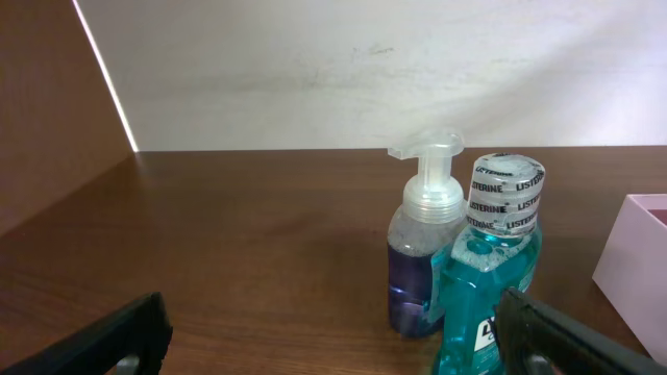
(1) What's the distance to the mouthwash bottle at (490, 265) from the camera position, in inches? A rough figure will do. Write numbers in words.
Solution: six inches
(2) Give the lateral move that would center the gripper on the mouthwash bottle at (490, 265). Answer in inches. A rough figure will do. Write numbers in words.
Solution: three inches right
